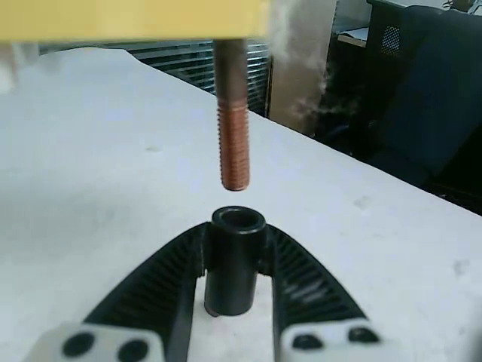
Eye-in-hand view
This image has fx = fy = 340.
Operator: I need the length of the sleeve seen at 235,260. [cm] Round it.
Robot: 4 cm
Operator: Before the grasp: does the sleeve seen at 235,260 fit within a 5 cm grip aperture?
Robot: Yes
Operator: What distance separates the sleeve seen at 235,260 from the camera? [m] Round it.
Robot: 0.12 m
